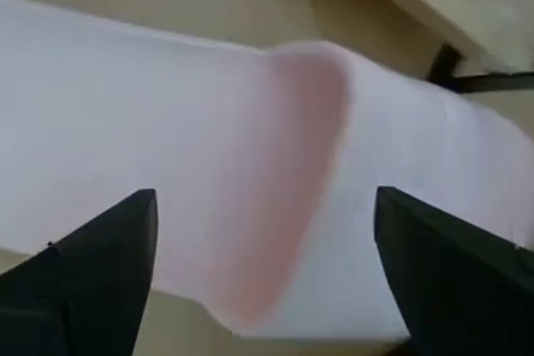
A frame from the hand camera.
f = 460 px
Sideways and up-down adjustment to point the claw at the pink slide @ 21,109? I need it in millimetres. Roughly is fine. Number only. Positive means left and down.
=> 82, -5
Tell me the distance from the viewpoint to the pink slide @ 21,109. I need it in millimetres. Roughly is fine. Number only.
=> 163
